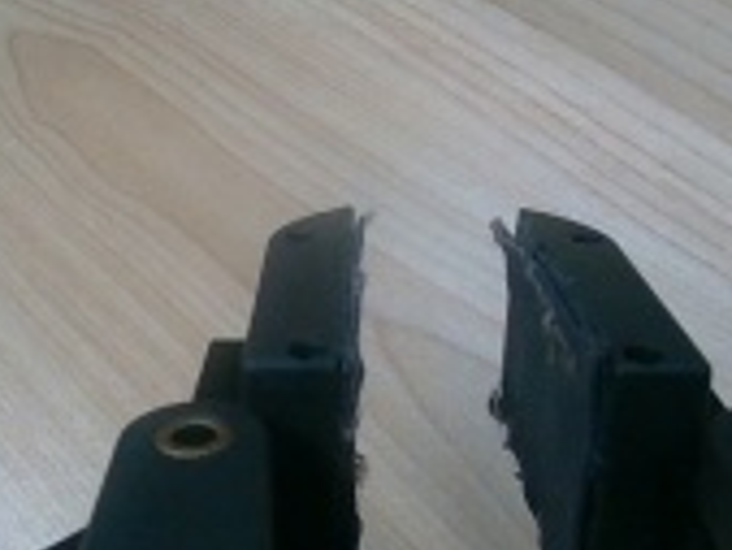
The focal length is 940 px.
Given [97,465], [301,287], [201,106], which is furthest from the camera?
[201,106]

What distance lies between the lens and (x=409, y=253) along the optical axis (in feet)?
0.582

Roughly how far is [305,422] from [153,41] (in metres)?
0.165

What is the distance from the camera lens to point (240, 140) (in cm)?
20.0

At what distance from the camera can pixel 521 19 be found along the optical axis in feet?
0.672

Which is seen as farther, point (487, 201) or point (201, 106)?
point (201, 106)

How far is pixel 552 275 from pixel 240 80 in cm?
13.3

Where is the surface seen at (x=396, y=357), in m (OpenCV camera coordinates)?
(0.005, 0.014, 0.166)

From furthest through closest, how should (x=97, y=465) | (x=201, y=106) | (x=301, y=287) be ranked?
(x=201, y=106) → (x=97, y=465) → (x=301, y=287)

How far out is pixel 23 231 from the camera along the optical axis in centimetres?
19.6

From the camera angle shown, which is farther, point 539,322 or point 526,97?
point 526,97

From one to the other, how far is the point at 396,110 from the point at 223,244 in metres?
0.046

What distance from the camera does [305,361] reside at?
3.12 inches

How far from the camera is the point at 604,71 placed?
0.193 m

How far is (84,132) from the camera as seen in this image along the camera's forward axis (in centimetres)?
20.9

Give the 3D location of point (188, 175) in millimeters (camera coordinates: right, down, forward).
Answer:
(-38, -21, 197)

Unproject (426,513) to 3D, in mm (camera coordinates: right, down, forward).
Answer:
(9, 38, 150)

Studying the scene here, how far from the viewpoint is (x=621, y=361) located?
0.076 m

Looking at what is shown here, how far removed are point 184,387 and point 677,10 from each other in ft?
0.419

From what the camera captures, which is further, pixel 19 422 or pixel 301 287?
pixel 19 422

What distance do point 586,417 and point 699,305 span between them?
3.65 inches

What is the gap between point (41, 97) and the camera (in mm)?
218

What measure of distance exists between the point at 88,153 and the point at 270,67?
4.5 cm
